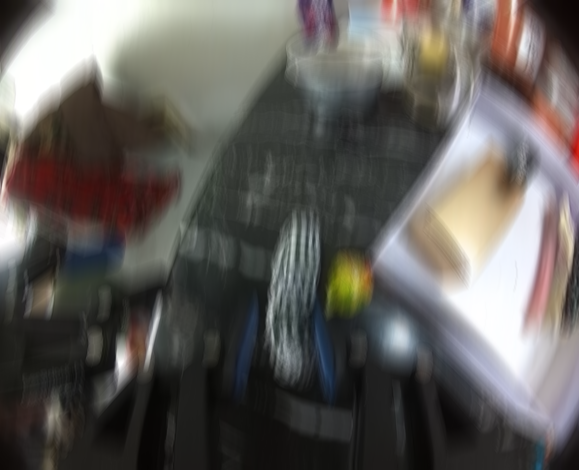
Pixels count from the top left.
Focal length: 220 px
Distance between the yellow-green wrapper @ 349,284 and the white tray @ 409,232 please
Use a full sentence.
The segment joining the yellow-green wrapper @ 349,284 and the white tray @ 409,232 has a length of 54 millimeters.
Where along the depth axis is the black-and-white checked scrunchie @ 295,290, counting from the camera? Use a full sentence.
In this image, the depth of the black-and-white checked scrunchie @ 295,290 is roughly 109 millimeters.
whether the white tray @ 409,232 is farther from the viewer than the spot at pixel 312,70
No.
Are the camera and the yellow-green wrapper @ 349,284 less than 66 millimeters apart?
No.
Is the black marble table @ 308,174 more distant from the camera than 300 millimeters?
No.
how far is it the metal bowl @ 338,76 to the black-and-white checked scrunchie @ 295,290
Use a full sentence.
The segment joining the metal bowl @ 338,76 and the black-and-white checked scrunchie @ 295,290 has a length of 160 millimeters.
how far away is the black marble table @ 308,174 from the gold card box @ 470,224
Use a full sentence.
Going straight from the gold card box @ 470,224 to the black marble table @ 308,174 covers 128 millimeters.
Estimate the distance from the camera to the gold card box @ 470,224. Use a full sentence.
The gold card box @ 470,224 appears at a camera distance of 94 millimeters.
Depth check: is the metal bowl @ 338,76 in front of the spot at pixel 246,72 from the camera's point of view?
Yes.
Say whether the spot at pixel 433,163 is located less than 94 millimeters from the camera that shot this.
No.
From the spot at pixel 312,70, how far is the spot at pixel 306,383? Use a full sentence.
The estimated distance from the spot at pixel 306,383 to the spot at pixel 312,70 is 291 millimeters.
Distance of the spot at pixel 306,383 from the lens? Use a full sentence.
The distance between the camera and the spot at pixel 306,383 comes out to 130 millimeters.
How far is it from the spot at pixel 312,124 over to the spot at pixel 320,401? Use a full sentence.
The 3D distance between the spot at pixel 312,124 and the spot at pixel 320,401 comes to 233 millimeters.
